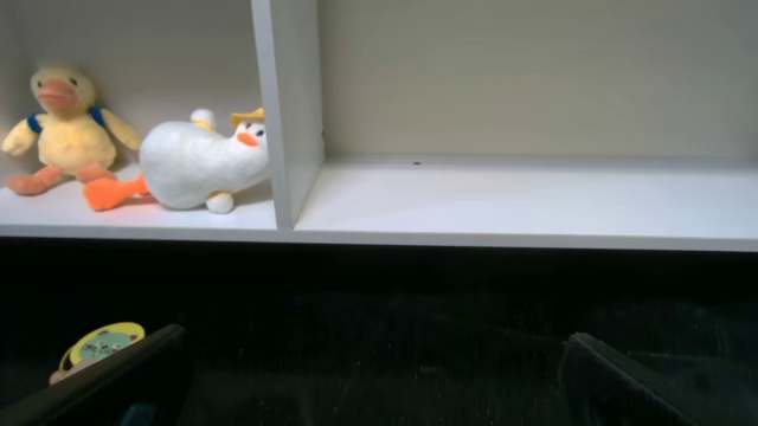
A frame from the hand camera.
**Question:** After mirroring the image horizontally, which of the two has the smaller x coordinate, the white plush duck at (198, 165) or the yellow plush duck at (77, 149)? Return JSON.
**Answer:** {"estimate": "the white plush duck"}

**Question:** Which way, right or left, is the wrong direction to pan the camera to centre the yellow plush duck at (77, 149)? Return JSON.
**Answer:** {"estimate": "right"}

